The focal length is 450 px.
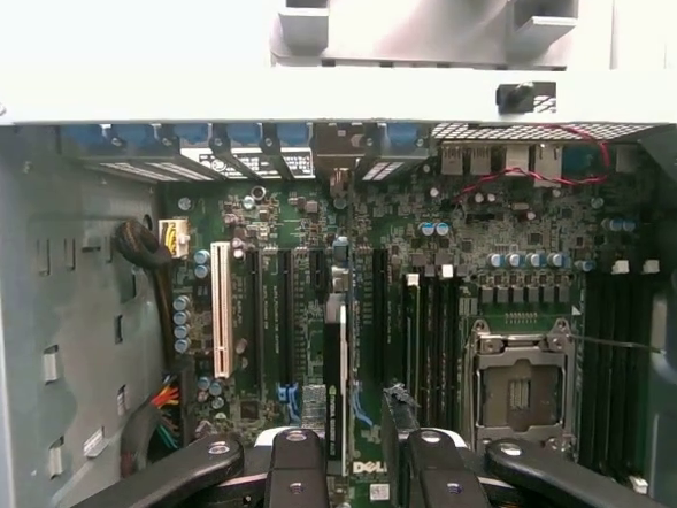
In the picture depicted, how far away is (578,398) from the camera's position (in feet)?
1.012

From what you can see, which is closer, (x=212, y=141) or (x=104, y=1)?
(x=212, y=141)

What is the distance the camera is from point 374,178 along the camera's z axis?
274 millimetres

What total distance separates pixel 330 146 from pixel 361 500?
24.8cm

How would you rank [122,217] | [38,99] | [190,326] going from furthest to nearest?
[190,326] > [122,217] > [38,99]

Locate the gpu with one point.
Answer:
(333, 375)

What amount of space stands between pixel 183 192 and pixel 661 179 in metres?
0.312

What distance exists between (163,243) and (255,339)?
8.6cm

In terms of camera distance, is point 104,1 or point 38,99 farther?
point 104,1

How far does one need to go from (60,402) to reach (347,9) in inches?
11.07

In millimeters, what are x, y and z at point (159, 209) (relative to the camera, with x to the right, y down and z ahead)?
(-116, -28, 290)

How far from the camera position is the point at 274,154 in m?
0.186

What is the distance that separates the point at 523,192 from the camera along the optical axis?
0.977 ft

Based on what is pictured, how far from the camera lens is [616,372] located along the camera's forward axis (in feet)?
1.008

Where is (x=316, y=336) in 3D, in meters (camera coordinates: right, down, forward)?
(-0.015, 0.054, 0.299)

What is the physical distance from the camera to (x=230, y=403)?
29.9 cm

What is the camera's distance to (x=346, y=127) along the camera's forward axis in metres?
0.179

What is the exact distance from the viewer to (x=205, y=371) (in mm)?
294
